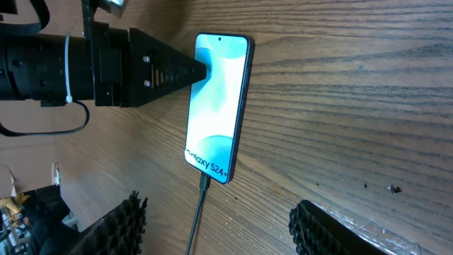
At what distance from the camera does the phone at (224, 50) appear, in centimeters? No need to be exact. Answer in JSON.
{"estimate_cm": 23}
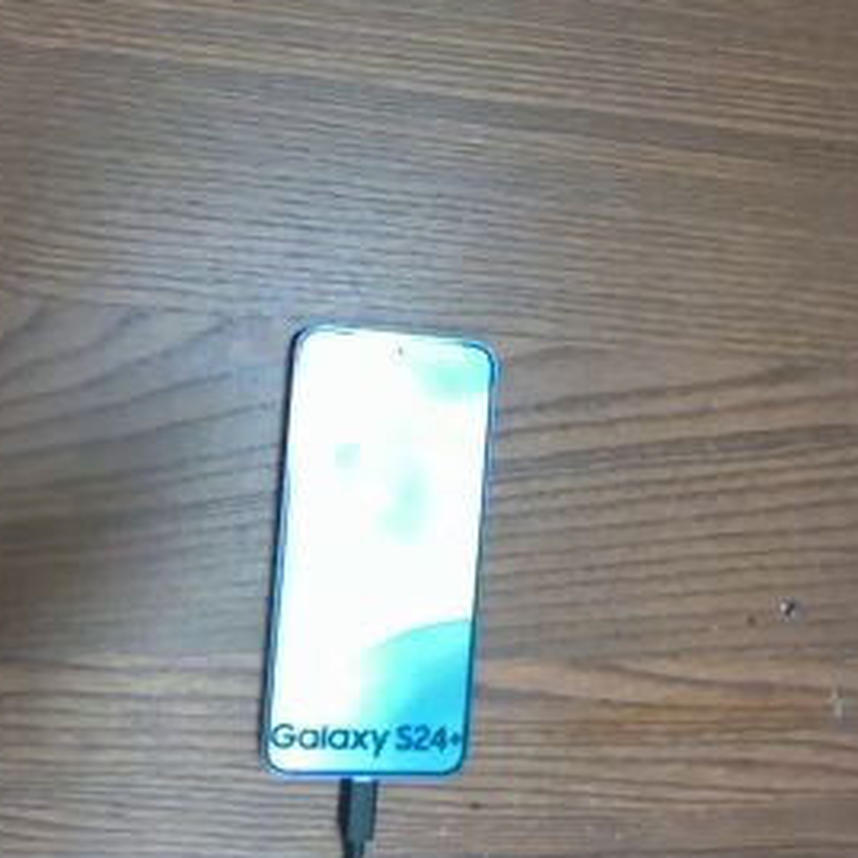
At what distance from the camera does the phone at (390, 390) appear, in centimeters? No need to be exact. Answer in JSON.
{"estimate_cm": 37}
